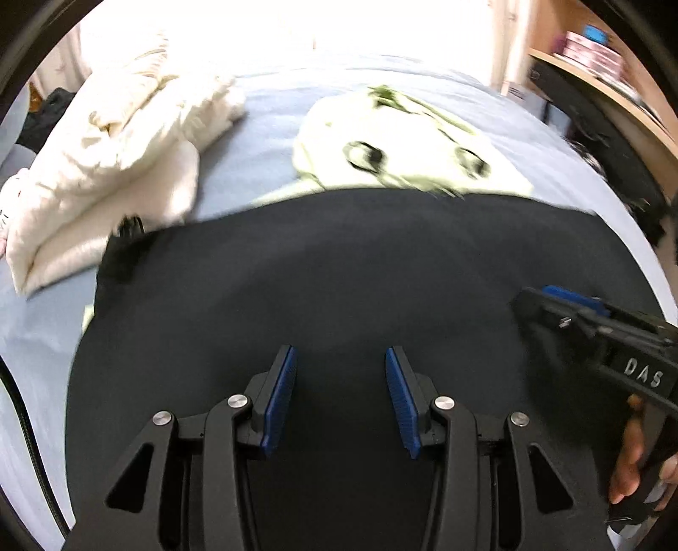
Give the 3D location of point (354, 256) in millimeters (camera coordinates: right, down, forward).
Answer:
(10, -18, 149)

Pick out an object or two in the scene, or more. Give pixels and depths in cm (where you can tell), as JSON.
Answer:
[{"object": "large black garment", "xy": [339, 271], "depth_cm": 14.3}, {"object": "bed", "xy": [262, 140], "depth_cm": 25.3}, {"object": "light green garment", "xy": [402, 148], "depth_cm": 22.8}, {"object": "folded cream duvet", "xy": [106, 157]}]

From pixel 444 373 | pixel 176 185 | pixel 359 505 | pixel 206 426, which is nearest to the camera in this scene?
pixel 206 426

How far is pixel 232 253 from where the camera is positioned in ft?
0.48

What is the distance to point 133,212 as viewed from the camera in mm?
143

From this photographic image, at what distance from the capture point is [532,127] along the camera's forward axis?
14.44 inches

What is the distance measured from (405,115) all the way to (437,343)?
11.34 inches

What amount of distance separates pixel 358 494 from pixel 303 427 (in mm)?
41

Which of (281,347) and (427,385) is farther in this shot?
(281,347)

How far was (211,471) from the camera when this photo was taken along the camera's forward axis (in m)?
0.04

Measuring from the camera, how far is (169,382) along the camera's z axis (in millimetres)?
107

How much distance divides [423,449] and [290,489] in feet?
0.22

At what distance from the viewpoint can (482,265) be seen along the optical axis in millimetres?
146

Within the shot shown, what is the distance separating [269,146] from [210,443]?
27.4 centimetres

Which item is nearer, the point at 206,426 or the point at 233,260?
the point at 206,426

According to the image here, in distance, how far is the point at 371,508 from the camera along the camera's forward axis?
0.274ft

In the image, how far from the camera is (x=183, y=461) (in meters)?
0.06

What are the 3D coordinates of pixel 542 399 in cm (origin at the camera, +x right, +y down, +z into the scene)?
(11.9, 6.5, 10.5)
